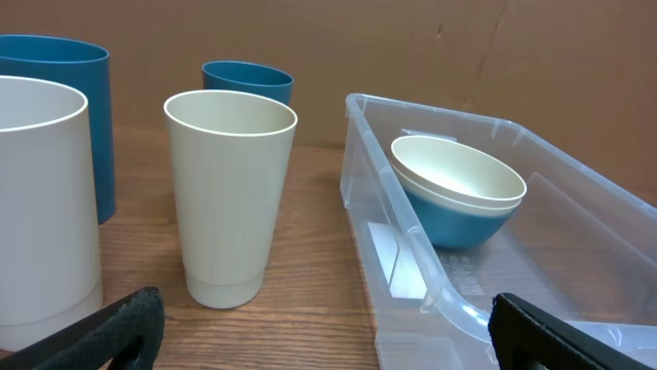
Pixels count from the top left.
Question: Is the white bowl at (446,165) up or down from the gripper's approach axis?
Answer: In gripper coordinates, pointing straight at the white bowl at (446,165) requires the gripper to move down.

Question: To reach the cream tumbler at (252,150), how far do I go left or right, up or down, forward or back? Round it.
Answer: 5 centimetres to the left, 0 centimetres up and 12 centimetres forward to reach the cream tumbler at (252,150).

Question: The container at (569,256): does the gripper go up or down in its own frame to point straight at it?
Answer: In gripper coordinates, pointing straight at the container at (569,256) requires the gripper to move down.

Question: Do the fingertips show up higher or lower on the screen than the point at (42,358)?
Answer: In the image, the fingertips appear higher than the point at (42,358).

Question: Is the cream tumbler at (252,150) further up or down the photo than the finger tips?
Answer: In the photo, the cream tumbler at (252,150) appears further up.

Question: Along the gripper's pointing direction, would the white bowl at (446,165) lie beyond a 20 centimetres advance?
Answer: yes

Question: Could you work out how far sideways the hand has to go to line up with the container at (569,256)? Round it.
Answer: Roughly 28 centimetres to the right for the container at (569,256).

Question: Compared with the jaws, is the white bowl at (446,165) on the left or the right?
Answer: Right, no doubt.

